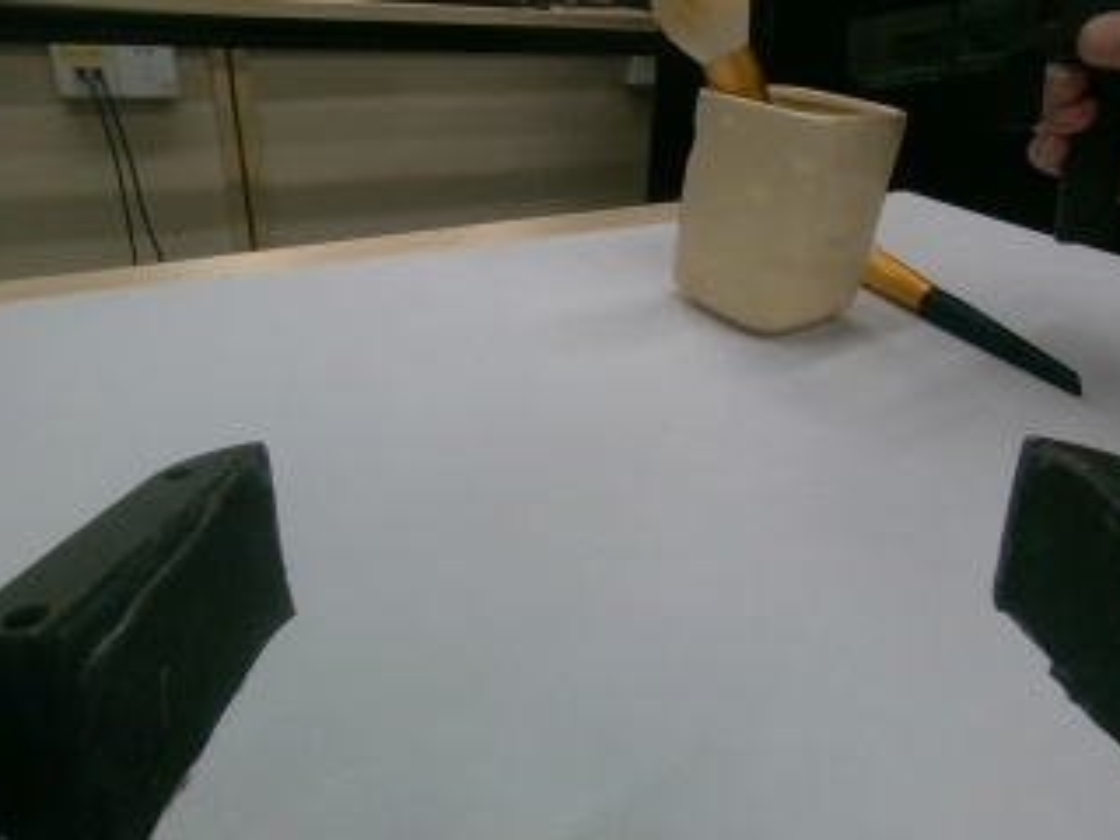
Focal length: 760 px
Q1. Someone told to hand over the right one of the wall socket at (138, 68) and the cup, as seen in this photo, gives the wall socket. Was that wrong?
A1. Yes.

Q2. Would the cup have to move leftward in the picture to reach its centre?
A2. Yes.

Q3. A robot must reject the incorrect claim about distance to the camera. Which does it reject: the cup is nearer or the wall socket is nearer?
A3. The wall socket is nearer.

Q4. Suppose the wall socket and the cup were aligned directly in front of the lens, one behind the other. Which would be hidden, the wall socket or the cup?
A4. The wall socket.

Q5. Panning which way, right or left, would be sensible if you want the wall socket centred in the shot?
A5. Left.

